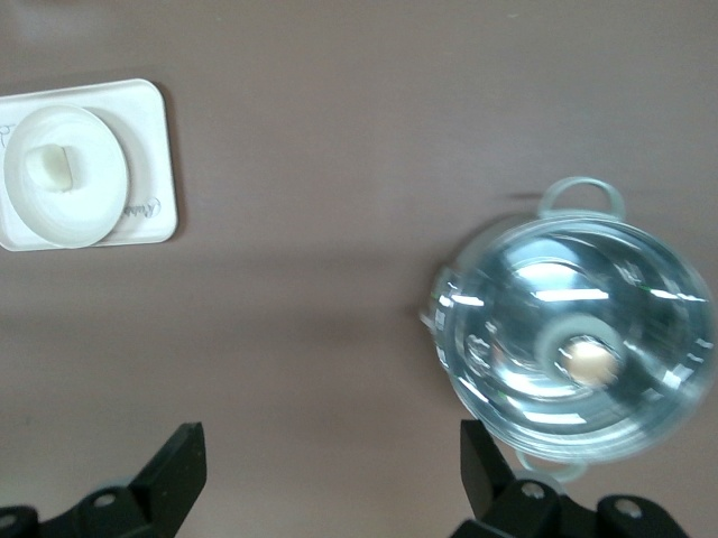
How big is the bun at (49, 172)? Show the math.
True size ≈ 6.2 cm
Edge pixels: (42, 145), (55, 190)
Size in the image = √((55 − 42)² + (190 − 145)²) = 47 px
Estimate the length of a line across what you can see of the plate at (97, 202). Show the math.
True size ≈ 19.8 cm
Edge pixels: (66, 105), (66, 247)
Size in the image = 247 − 105 = 142 px
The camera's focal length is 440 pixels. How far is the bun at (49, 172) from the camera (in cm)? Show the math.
Distance from the camera = focal length × true size ÷ size in the image = 440 × 6.2 ÷ 47 = 58.0 cm
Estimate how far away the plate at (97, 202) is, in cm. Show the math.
Distance from the camera = focal length × true size ÷ size in the image = 440 × 19.8 ÷ 142 = 61.4 cm
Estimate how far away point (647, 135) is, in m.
0.492
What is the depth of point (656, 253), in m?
0.397
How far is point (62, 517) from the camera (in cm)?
10.6
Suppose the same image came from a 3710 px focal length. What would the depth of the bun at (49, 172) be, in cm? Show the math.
Distance from the camera = focal length × true size ÷ size in the image = 3710 × 6.2 ÷ 47 = 489.4 cm
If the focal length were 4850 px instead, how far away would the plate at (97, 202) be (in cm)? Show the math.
Distance from the camera = focal length × true size ÷ size in the image = 4850 × 19.8 ÷ 142 = 676.3 cm
